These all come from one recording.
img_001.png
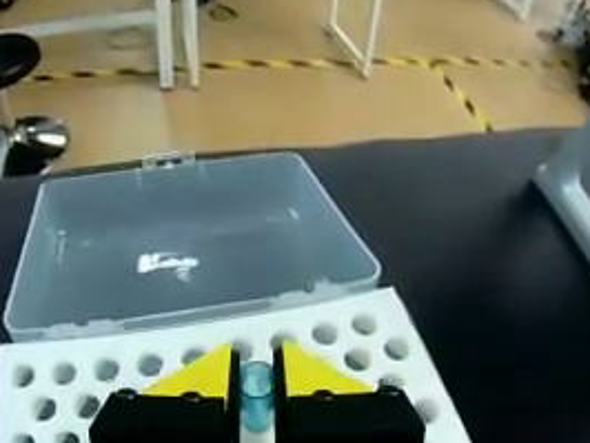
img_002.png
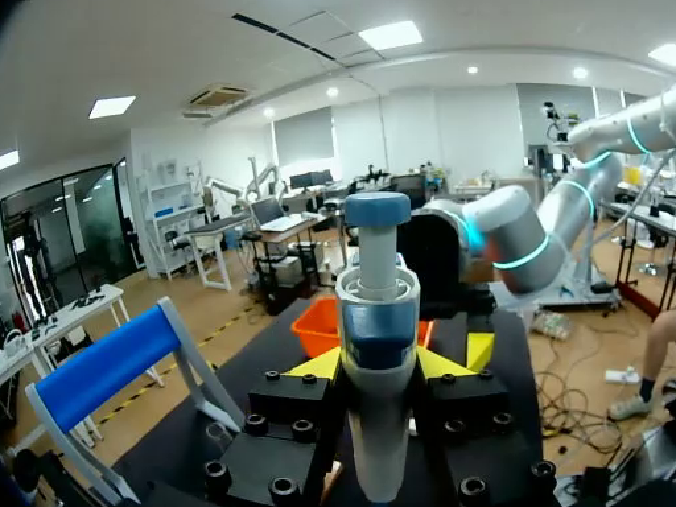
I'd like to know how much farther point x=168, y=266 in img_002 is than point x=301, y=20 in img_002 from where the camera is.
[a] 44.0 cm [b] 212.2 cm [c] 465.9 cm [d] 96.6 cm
[b] 212.2 cm
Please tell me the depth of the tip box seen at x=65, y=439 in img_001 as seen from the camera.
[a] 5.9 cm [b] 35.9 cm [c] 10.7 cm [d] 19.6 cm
[c] 10.7 cm
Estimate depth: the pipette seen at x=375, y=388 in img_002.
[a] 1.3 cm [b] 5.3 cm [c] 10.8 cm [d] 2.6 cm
[c] 10.8 cm
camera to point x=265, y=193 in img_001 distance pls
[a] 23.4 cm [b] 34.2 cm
[a] 23.4 cm
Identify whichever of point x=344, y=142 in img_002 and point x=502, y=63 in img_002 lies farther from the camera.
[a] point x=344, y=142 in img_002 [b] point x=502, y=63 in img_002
[a] point x=344, y=142 in img_002
